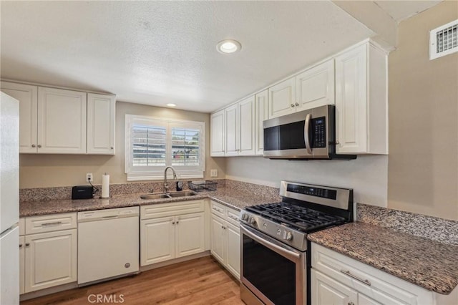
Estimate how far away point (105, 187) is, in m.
2.766
